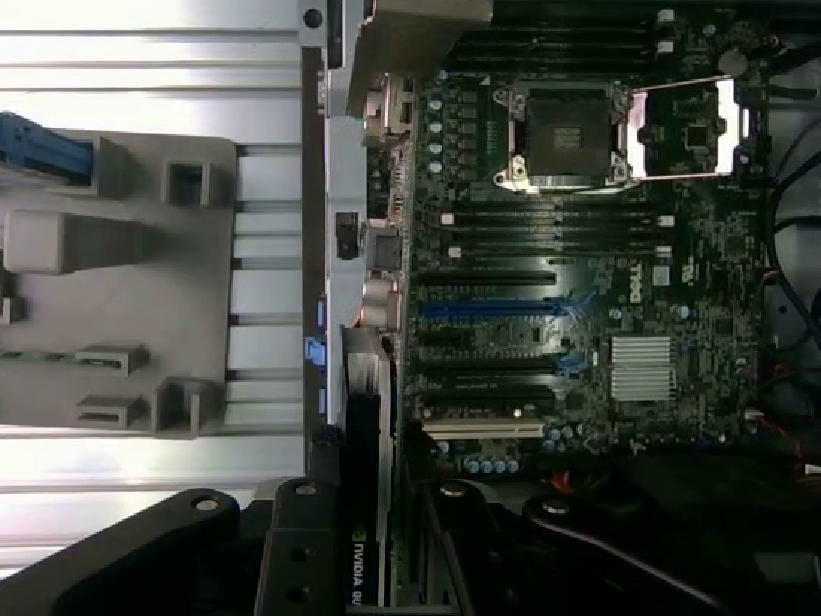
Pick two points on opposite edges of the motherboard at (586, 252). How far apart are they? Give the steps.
True size ≈ 29.0 cm
Opposite edges: (575, 27), (597, 455)
Size in the image = √((597 − 575)² + (455 − 27)²) = 429 px
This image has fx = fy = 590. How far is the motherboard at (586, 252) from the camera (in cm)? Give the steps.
Distance from the camera = focal length × true size / size in the image = 590 × 29.0 / 429 = 39.9 cm
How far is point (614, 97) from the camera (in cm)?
39.4
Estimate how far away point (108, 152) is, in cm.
37.9
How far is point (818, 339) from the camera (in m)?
0.382
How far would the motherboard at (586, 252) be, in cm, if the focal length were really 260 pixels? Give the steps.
Distance from the camera = focal length × true size / size in the image = 260 × 29.0 / 429 = 17.6 cm
